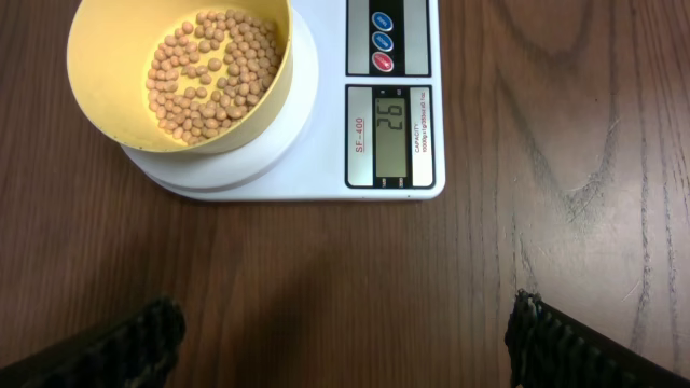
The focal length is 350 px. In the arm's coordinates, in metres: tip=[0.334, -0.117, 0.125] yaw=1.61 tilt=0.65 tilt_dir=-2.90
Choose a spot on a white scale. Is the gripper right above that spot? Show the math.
White scale: pixel (348, 146)
Going straight down, the gripper lands at: (376, 284)
Error right in the image ≈ -0.016 m
Error up in the image ≈ 0.085 m
Image right, in the arm's axes = (cos(yaw), sin(yaw)) = (cos(1.61), sin(1.61)) = (-0.039, 0.999)
Image up, in the arm's axes = (-sin(yaw), cos(yaw)) = (-0.999, -0.039)
Move = error right · image right + error up · image up = -0.016 · (-0.039, 0.999) + 0.085 · (-0.999, -0.039) = (-0.084, -0.019) m
New position = tip + move = (0.334, -0.117) + (-0.084, -0.019) = (0.250, -0.136) m
Length of the move = √((-0.084)² + (-0.019)²) = 0.086 m
Lined up (within 0.02 m)? 0.086 ≥ 0.02, so no
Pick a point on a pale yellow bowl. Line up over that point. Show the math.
Pale yellow bowl: pixel (121, 27)
Going straight down, the gripper lands at: (376, 284)
Error right in the image ≈ -0.140 m
Error up in the image ≈ 0.146 m
Image right, in the arm's axes = (cos(yaw), sin(yaw)) = (cos(1.61), sin(1.61)) = (-0.039, 0.999)
Image up, in the arm's axes = (-sin(yaw), cos(yaw)) = (-0.999, -0.039)
Move = error right · image right + error up · image up = -0.140 · (-0.039, 0.999) + 0.146 · (-0.999, -0.039) = (-0.140, -0.146) m
New position = tip + move = (0.334, -0.117) + (-0.140, -0.146) = (0.194, -0.263) m
Length of the move = √((-0.140)² + (-0.146)²) = 0.202 m
Lined up already (within 0.02 m)? 0.202 ≥ 0.02, so no
